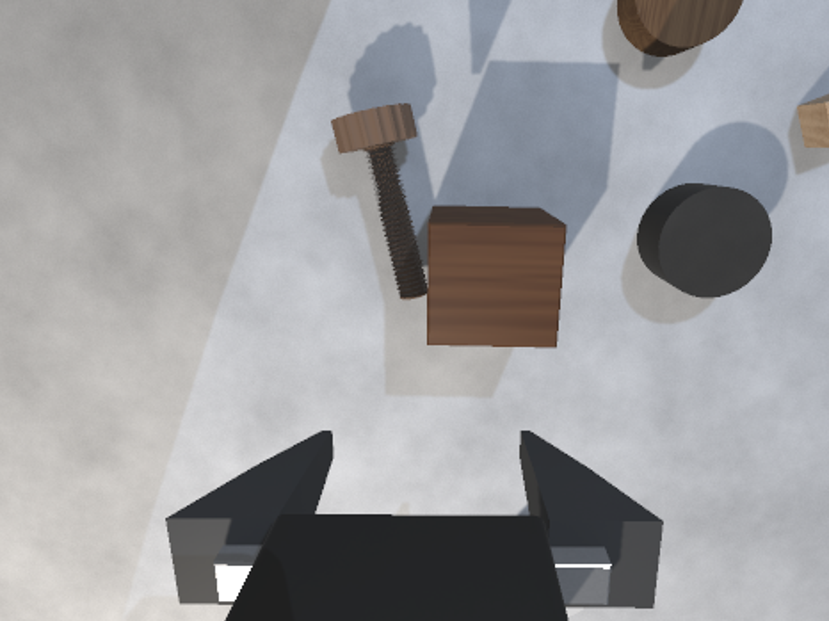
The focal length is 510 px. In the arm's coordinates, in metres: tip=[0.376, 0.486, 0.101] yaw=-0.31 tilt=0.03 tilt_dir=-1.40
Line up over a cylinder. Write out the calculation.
Cylinder: at (705, 239)
Where the gripper would land: (435, 320)
Gap right in the image ~ 0.130 m
Gap up in the image ~ 0.049 m
Image right, in the arm's axes = (cos(yaw), sin(yaw)) = (cos(-0.31), sin(-0.31)) = (0.952, -0.305)
Image up, in the arm's axes = (-sin(yaw), cos(yaw)) = (0.305, 0.952)
Move = gap right * image right + gap up * image up = 0.130 * (0.952, -0.305) + 0.049 * (0.305, 0.952) = (0.139, 0.007) m
New position = tip + move = (0.376, 0.486) + (0.139, 0.007) = (0.515, 0.493) m
Distance to move = sqrt(0.139**2 + 0.007**2) = 0.139 m
Lined up to begin with (within 0.02 m)? 0.139 >= 0.02, so no
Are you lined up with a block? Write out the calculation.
Block: at (493, 276)
Where the gripper would land: (435, 320)
Gap right in the image ~ 0.026 m
Gap up in the image ~ 0.041 m
Image right, in the arm's axes = (cos(yaw), sin(yaw)) = (cos(-0.31), sin(-0.31)) = (0.952, -0.305)
Image up, in the arm's axes = (-sin(yaw), cos(yaw)) = (0.305, 0.952)
Move = gap right * image right + gap up * image up = 0.026 * (0.952, -0.305) + 0.041 * (0.305, 0.952) = (0.037, 0.031) m
New position = tip + move = (0.376, 0.486) + (0.037, 0.031) = (0.413, 0.517) m
Distance to move = sqrt(0.037**2 + 0.031**2) = 0.048 m
Lined up (within 0.02 m)? 0.048 >= 0.02, so no
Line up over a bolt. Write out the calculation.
Bolt: at (392, 201)
Where the gripper would land: (435, 320)
Gap right in the image ~ -0.020 m
Gap up in the image ~ 0.068 m
Image right, in the arm's axes = (cos(yaw), sin(yaw)) = (cos(-0.31), sin(-0.31)) = (0.952, -0.305)
Image up, in the arm's axes = (-sin(yaw), cos(yaw)) = (0.305, 0.952)
Move = gap right * image right + gap up * image up = -0.020 * (0.952, -0.305) + 0.068 * (0.305, 0.952) = (0.002, 0.071) m
New position = tip + move = (0.376, 0.486) + (0.002, 0.071) = (0.378, 0.557) m
Distance to move = sqrt(0.002**2 + 0.071**2) = 0.071 m
Lined up to begin with (within 0.02 m)? 0.071 >= 0.02, so no
